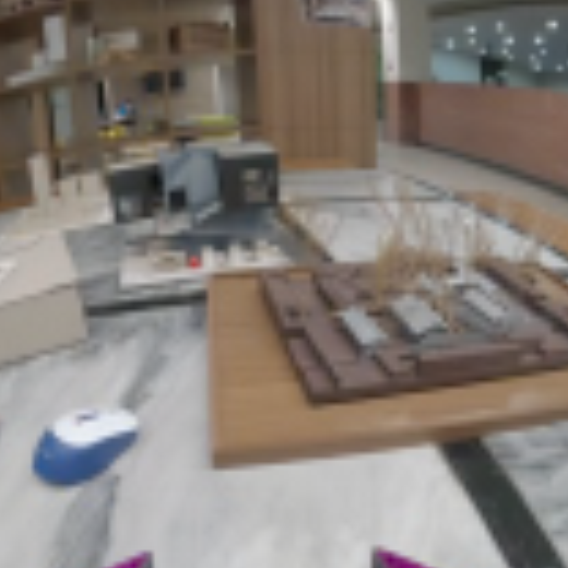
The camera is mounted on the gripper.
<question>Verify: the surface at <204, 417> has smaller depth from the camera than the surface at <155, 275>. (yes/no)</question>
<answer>Yes</answer>
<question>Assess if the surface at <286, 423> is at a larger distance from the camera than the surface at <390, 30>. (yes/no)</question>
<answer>No</answer>
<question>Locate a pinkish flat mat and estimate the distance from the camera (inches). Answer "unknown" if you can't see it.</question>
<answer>unknown</answer>
